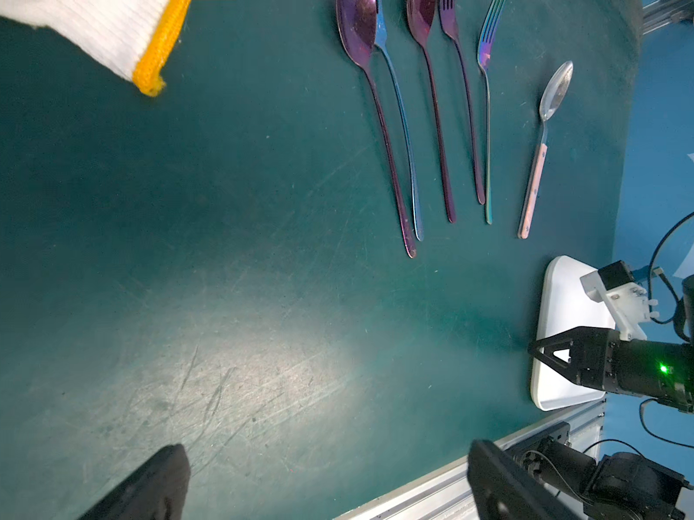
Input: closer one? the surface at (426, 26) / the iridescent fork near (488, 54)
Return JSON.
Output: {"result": "surface at (426, 26)"}
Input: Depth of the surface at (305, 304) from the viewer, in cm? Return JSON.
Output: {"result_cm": 22.4}
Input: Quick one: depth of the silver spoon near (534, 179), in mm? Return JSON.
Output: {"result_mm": 399}
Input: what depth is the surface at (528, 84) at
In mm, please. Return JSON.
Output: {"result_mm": 384}
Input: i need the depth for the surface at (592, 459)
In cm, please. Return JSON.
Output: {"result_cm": 43.6}
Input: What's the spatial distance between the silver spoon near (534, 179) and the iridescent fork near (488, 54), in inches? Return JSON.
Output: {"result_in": 6.2}
